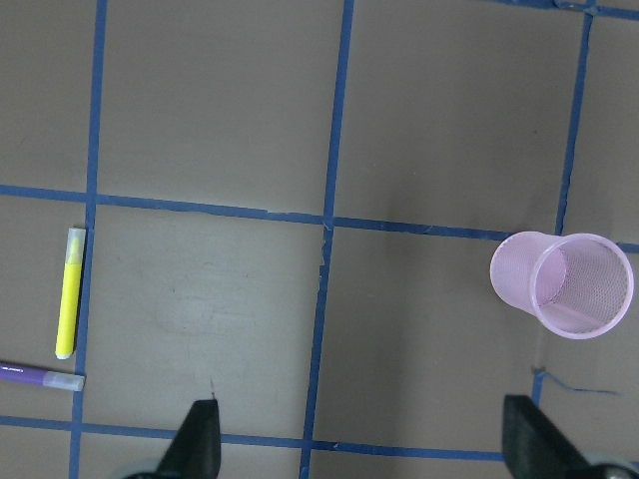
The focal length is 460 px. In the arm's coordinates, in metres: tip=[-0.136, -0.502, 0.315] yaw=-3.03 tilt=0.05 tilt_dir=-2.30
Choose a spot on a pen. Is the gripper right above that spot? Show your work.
Pen: pixel (72, 276)
Going straight down, the gripper lands at: (322, 274)
Offset right in the picture ≈ -0.251 m
Offset up in the picture ≈ 0.003 m
Picture right, in the arm's axes = (cos(yaw), sin(yaw)) = (cos(-3.03), sin(-3.03)) = (-0.994, -0.111)
Picture up, in the arm's axes = (-sin(yaw), cos(yaw)) = (0.111, -0.994)
Move = offset right × picture right + offset up × picture up = -0.251 × (-0.994, -0.111) + 0.003 × (0.111, -0.994) = (0.250, 0.025) m
New position = tip + move = (-0.136, -0.502) + (0.250, 0.025) = (0.114, -0.477) m
Distance to move = √(0.250² + 0.025²) = 0.251 m
Lined up (within 0.02 m)? 0.251 ≥ 0.02, so no
